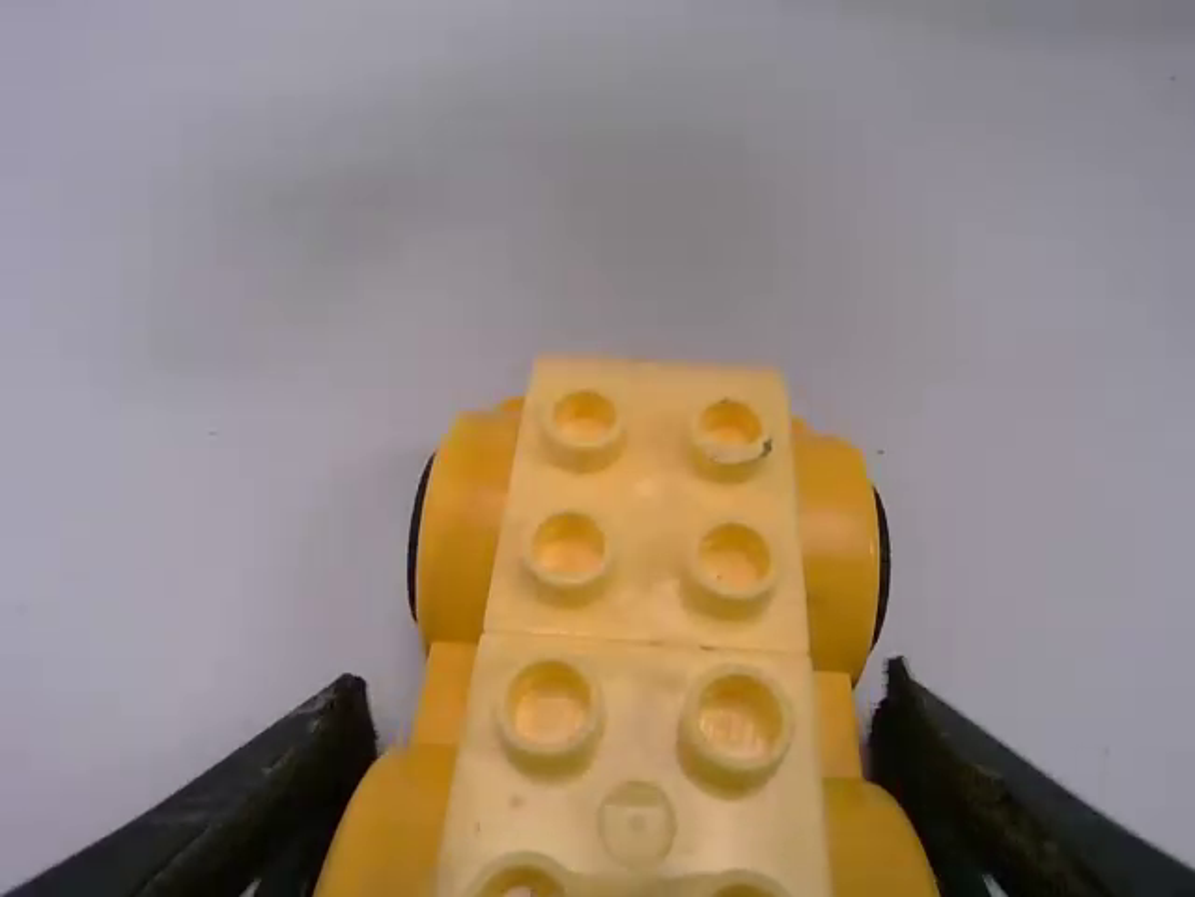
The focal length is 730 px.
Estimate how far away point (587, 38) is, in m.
0.236
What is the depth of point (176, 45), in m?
0.227
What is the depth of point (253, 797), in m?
0.065
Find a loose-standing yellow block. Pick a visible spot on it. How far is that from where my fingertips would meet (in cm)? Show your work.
Where the fingertips would meet: pixel (617, 720), depth: about 9.5 cm
Loose-standing yellow block: pixel (624, 767), depth: about 6.1 cm
Ahead = object depth - fingertip depth = 6.1 - 9.5 = -3.4 cm
Right of the fingertips: about 0.0 cm
Down from the fingertips: about -0.8 cm
Distance = sqrt(ahead^2 + right^2 + down^2) = sqrt((-3.4)^2 + 0.0^2 + (-0.8)^2) = 3.5 cm
